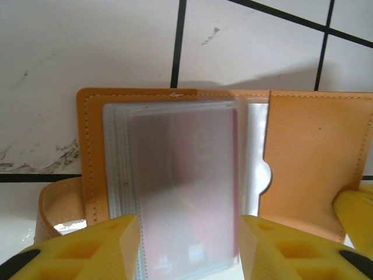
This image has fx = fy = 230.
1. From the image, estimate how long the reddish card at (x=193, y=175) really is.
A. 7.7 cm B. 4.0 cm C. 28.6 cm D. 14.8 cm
A
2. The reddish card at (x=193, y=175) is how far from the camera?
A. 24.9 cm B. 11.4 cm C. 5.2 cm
B
